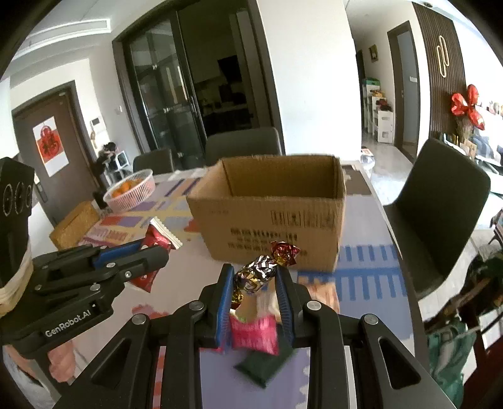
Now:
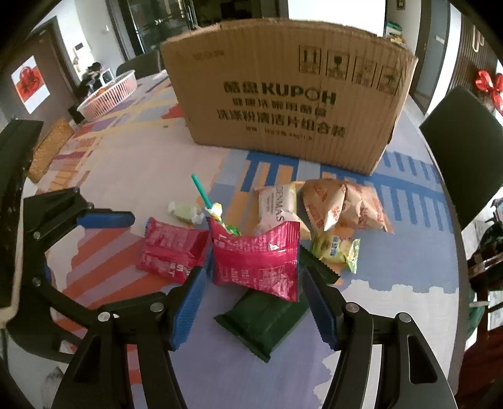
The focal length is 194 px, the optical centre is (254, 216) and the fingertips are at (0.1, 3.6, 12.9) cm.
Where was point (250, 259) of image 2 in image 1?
[251, 333]
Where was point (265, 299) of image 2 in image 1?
[261, 355]
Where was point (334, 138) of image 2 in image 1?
[301, 257]
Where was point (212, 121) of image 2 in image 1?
[224, 248]
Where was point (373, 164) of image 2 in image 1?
[332, 266]
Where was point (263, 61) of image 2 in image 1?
[252, 218]
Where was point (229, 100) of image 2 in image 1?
[235, 238]
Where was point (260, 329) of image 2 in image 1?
[259, 370]
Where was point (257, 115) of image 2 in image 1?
[252, 247]
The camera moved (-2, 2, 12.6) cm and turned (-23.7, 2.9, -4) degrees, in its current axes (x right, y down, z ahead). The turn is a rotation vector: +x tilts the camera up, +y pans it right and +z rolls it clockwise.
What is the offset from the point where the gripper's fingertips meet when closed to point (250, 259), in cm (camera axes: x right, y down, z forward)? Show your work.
Same point in image 1: (251, 333)
Lens distortion: too large to triangulate
Depth: about 11.7 cm
Right of the camera = (x - centre x) * depth / focal length = (250 - 254) * 11.7 / 194 = -0.2 cm
Down from the camera = (y - centre y) * depth / focal length = (259 - 216) * 11.7 / 194 = 2.6 cm
From the fingertips = (right, down, depth) - fingertips = (-0.2, 2.6, 11.7) - (0.1, 3.6, 12.9) = (-0.3, -1.0, -1.2) cm
Between the fingers? maybe
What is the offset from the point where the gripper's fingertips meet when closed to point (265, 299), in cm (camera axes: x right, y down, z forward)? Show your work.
Same point in image 1: (261, 355)
Lens distortion: too large to triangulate
Depth: about 13.3 cm
Right of the camera: about 0.8 cm
Down from the camera: about 6.1 cm
From the fingertips = (right, down, depth) - fingertips = (0.8, 6.1, 13.3) - (0.1, 3.6, 12.9) = (0.7, 2.5, 0.4) cm
Between the fingers? no
